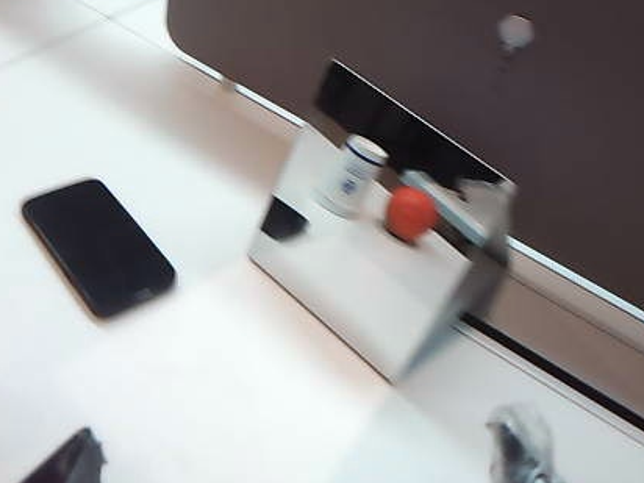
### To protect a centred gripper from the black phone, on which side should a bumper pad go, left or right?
Left.

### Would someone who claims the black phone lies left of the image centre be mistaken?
No.

